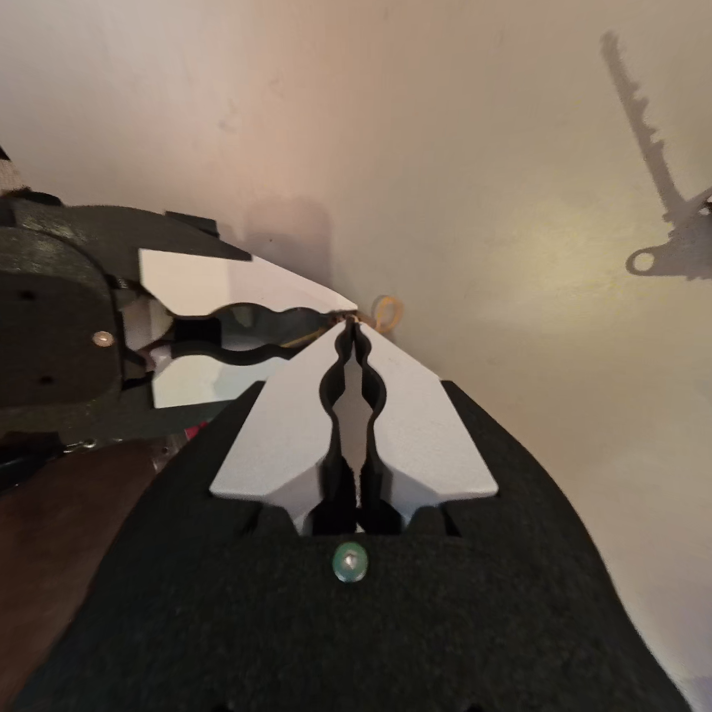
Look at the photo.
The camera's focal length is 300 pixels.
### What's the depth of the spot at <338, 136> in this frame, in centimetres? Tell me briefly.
Estimated at 15.2 cm.

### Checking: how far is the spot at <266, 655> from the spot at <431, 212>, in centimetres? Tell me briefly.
My estimate is 16.8 cm.

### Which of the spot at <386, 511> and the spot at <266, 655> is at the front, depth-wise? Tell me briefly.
I'd say the spot at <266, 655>.

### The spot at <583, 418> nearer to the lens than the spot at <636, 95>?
no

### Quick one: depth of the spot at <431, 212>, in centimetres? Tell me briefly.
Estimated at 15.3 cm.

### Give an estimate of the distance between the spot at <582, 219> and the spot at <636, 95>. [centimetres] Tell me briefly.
About 4.7 cm, straight-line.

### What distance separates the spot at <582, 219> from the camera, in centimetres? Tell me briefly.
I'd estimate 13.9 cm.

